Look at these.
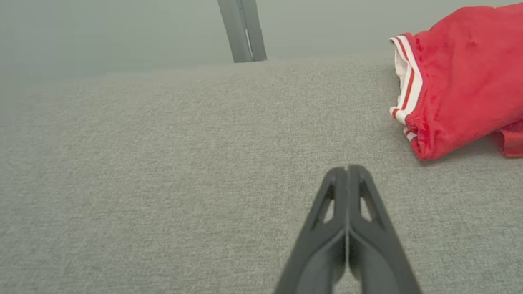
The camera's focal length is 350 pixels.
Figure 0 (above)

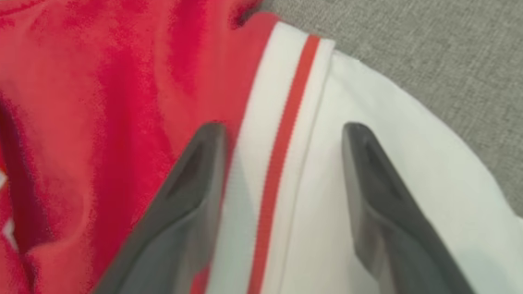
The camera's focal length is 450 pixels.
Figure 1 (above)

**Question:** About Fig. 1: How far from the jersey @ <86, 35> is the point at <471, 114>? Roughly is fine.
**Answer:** around 4 inches

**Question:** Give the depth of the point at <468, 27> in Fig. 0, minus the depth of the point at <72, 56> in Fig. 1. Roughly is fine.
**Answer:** 5 inches

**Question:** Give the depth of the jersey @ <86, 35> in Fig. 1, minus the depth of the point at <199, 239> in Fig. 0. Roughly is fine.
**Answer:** -4 inches

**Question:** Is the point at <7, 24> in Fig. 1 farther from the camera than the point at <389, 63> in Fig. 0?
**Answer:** no

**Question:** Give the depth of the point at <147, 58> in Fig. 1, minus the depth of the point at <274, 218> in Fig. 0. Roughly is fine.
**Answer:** -4 inches

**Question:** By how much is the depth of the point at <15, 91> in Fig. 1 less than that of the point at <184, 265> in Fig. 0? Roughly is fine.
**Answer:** 4 inches

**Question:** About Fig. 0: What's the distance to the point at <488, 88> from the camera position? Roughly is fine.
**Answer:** around 9 inches

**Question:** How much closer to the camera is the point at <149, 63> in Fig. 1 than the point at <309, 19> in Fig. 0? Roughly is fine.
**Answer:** 20 inches

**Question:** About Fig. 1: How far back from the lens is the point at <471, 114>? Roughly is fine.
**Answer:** around 5 inches

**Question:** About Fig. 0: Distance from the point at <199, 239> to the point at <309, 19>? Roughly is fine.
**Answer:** around 20 inches

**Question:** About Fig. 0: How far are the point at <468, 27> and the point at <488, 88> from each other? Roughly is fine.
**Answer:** around 3 inches

